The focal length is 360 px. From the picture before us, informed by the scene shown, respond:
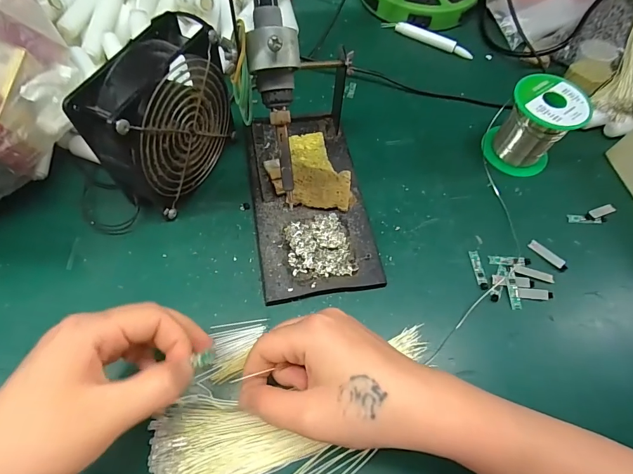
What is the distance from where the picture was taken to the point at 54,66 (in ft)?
0.956

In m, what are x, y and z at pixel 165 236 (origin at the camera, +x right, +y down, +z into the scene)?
(-0.133, 0.000, 0.314)

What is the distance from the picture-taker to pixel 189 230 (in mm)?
320

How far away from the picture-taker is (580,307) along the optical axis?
0.301 metres

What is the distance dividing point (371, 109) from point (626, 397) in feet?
1.116

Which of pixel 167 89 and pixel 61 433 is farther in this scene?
pixel 167 89

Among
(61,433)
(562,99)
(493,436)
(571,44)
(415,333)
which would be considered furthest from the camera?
(571,44)

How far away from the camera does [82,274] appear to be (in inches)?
11.71

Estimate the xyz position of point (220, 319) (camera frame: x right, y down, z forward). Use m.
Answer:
(-0.076, 0.065, 0.284)

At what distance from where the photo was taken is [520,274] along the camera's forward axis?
1.023 ft

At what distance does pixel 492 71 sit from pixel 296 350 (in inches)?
15.97

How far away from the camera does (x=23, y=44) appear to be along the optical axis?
267 mm

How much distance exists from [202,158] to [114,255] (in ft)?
0.367

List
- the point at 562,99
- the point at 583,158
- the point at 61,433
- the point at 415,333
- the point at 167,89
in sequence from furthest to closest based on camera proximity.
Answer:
the point at 583,158 > the point at 562,99 > the point at 415,333 > the point at 167,89 > the point at 61,433

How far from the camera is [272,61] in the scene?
0.198 metres

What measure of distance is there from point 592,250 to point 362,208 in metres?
0.213

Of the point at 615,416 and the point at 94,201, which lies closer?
the point at 615,416

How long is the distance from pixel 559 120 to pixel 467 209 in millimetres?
103

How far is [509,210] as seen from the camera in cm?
34.3

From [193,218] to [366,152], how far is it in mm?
183

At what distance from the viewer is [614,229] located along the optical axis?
0.336 m

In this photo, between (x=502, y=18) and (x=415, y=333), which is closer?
(x=415, y=333)

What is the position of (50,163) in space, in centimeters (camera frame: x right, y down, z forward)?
(-23.9, -6.6, 32.2)
